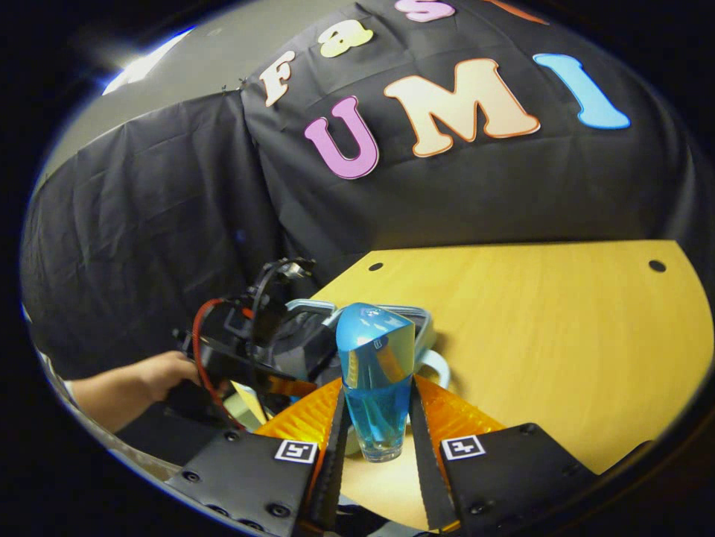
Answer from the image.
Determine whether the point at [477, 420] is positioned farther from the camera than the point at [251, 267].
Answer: no
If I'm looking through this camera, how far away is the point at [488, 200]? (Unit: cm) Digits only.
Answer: 56.8
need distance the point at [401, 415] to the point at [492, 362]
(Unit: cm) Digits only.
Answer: 29.7
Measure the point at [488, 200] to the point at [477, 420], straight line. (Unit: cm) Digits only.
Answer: 65.0
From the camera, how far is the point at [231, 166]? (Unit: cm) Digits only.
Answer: 89.1
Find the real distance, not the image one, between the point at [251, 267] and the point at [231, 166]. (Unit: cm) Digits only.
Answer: 53.9
